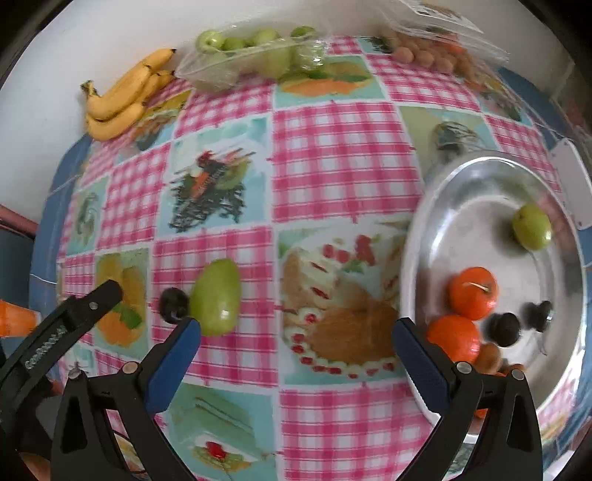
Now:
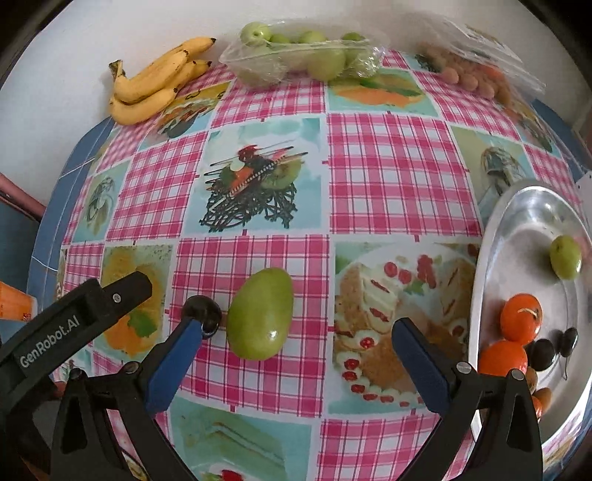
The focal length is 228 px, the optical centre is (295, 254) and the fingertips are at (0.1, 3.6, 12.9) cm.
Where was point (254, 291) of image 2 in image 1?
[208, 279]
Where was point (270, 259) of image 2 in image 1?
[225, 251]
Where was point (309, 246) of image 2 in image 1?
[255, 236]
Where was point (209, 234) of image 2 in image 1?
[176, 234]
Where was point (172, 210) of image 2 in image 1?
[147, 217]
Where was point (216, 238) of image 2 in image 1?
[182, 237]
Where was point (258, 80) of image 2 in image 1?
[212, 88]
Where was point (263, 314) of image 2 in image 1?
[216, 298]
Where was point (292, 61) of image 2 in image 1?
[239, 67]
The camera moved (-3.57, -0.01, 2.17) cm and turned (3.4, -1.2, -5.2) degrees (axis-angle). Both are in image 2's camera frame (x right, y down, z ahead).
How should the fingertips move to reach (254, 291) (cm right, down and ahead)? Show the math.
Match in image 1: (208, 279)
Lens distortion: too large to triangulate
Depth by eye ≈ 12.0 cm
Right of the camera = (x - centre x) × depth / focal length = (254 - 295) × 12.0 / 228 = -2.2 cm
Down from the camera = (y - centre y) × depth / focal length = (291 - 254) × 12.0 / 228 = 1.9 cm
Offset = (right, down, depth) - fingertips = (-2.2, 1.9, 12.0) - (0.1, 3.6, 12.9) = (-2.3, -1.7, -0.9) cm
Between the fingers? no
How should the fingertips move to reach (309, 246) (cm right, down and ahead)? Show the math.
Match in image 1: (255, 236)
Lens distortion: small
Corrected for the turn = (255, 236) rotated by (-3.4, 1.2, 5.2) degrees = (261, 246)
Parallax in x = 261 - 309 = -48 px
Pixels from centre = 261 - 295 = -34 px
Depth = (focal length × move right - pixels from centre × move ahead) / parallax = (228 × (-3.57) - (-34) × 2.17) / (-48) = (-813.96 - (-73.78)) / (-48) = -740.18 / (-48) = 15.4 cm
Right of the camera = (x - centre x) × depth / focal length = (309 - 295) × 15.4 / 228 = 0.9 cm
Down from the camera = (y - centre y) × depth / focal length = (246 - 254) × 15.4 / 228 = -0.5 cm
Offset = (right, down, depth) - fingertips = (0.9, -0.5, 15.4) - (0.1, 3.6, 12.9) = (0.8, -4.1, 2.5) cm
Between the fingers? no
